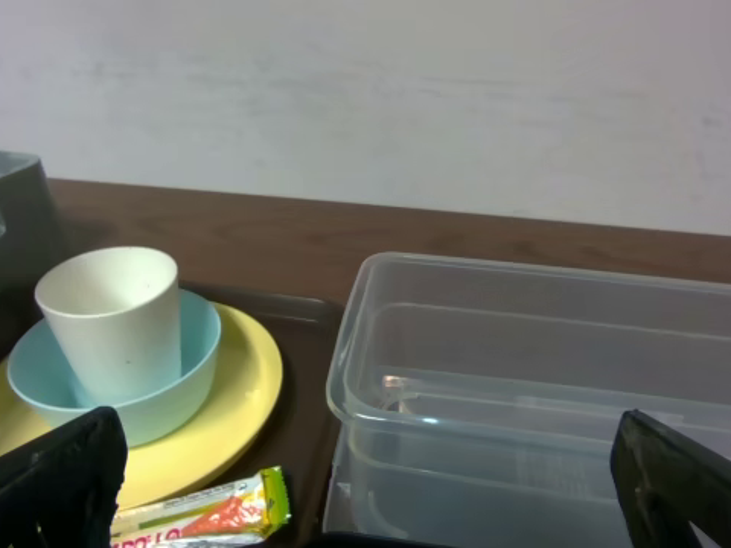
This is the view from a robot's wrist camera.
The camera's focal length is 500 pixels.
The spot at pixel 401,189 is at a depth of 60.0 cm.
The spot at pixel 541,121 is at a depth of 53.8 cm.
The spot at pixel 492,504 is at a depth of 20.8 cm.
